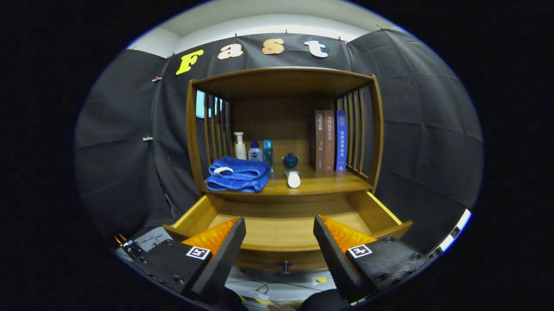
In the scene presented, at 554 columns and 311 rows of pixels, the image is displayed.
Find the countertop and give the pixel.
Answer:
[320,184]

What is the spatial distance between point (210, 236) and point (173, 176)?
131.4 cm

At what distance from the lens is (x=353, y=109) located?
18.73 inches

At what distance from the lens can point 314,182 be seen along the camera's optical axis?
1.437ft

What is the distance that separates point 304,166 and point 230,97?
0.478 m

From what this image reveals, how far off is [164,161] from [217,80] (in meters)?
1.103

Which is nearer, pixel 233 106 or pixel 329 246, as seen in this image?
pixel 329 246

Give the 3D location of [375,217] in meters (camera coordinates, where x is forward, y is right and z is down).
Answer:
(0.283, 0.253, 0.170)

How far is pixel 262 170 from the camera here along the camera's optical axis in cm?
42.1

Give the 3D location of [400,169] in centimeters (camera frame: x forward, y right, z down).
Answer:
(68.3, 79.7, 6.6)

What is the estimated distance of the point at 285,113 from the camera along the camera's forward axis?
2.098 feet

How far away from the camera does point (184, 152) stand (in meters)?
1.043

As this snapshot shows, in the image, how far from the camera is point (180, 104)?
2.976 ft

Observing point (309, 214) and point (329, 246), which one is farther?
point (309, 214)

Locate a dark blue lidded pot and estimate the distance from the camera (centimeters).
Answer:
(290, 160), 58.0 centimeters

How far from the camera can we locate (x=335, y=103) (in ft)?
2.000

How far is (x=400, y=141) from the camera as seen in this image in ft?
2.215

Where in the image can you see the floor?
(268, 287)

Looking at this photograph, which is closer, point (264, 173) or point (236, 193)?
point (236, 193)

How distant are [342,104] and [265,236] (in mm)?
700

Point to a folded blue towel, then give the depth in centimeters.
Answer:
[237, 173], 40.2 centimeters
